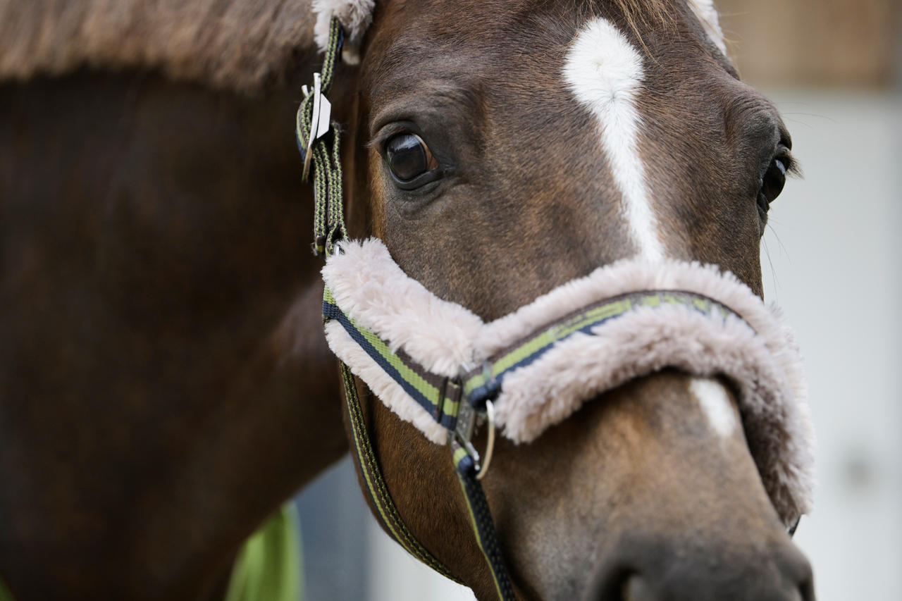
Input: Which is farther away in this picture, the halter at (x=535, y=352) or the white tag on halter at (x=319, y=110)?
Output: The white tag on halter
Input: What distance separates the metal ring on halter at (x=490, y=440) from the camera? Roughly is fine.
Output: 75 cm
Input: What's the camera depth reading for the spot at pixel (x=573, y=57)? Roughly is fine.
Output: 82 cm
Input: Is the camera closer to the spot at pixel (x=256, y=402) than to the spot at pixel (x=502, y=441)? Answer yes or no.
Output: No
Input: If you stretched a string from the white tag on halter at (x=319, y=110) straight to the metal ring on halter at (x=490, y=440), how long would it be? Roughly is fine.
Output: 30 cm
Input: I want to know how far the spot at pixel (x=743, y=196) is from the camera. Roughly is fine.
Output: 82 cm
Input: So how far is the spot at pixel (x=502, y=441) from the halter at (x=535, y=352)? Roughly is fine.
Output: 7 cm
